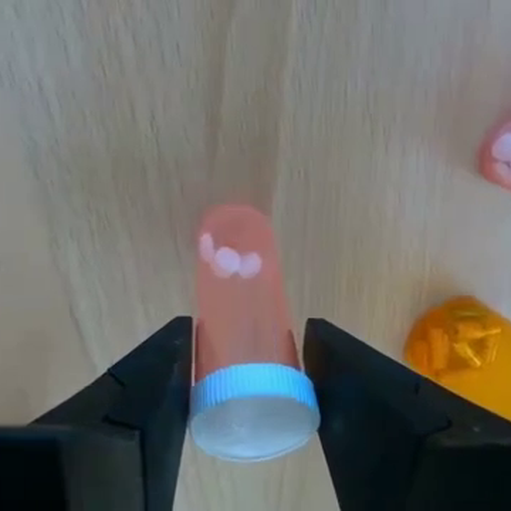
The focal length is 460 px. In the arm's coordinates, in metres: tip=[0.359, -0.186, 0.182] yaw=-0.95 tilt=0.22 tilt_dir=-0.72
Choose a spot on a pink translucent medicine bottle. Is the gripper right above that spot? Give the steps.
Pink translucent medicine bottle: at (239, 307)
Spot straight below the gripper: (252, 339)
Gap right in the picture ≈ -0.002 m
Gap up in the picture ≈ 0.006 m
Picture right, in the arm's axes = (cos(yaw), sin(yaw)) = (cos(-0.95), sin(-0.95)) = (0.582, -0.813)
Picture up, in the arm's axes = (-sin(yaw), cos(yaw)) = (0.813, 0.582)
Move = gap right × picture right + gap up × picture up = -0.002 × (0.582, -0.813) + 0.006 × (0.813, 0.582) = (0.004, 0.005) m
Target = tip + move = (0.359, -0.186) + (0.004, 0.005) = (0.363, -0.181) m
Distance to move = √(0.004² + 0.005²) = 0.006 m
Lined up (within 0.02 m)? 0.006 < 0.02, so yes
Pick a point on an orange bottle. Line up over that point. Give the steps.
Orange bottle: at (490, 361)
Spot straight below the gripper: (252, 339)
Gap right in the picture ≈ 0.090 m
Gap up in the picture ≈ -0.029 m
Picture right, in the arm's axes = (cos(yaw), sin(yaw)) = (cos(-0.95), sin(-0.95)) = (0.582, -0.813)
Picture up, in the arm's axes = (-sin(yaw), cos(yaw)) = (0.813, 0.582)
Move = gap right × picture right + gap up × picture up = 0.090 × (0.582, -0.813) + (-0.029) × (0.813, 0.582) = (0.029, -0.090) m
Target = tip + move = (0.359, -0.186) + (0.029, -0.090) = (0.388, -0.276) m
Distance to move = √(0.029² + (-0.090)²) = 0.095 m
Lined up to begin with (within 0.02 m)? 0.095 ≥ 0.02, so no
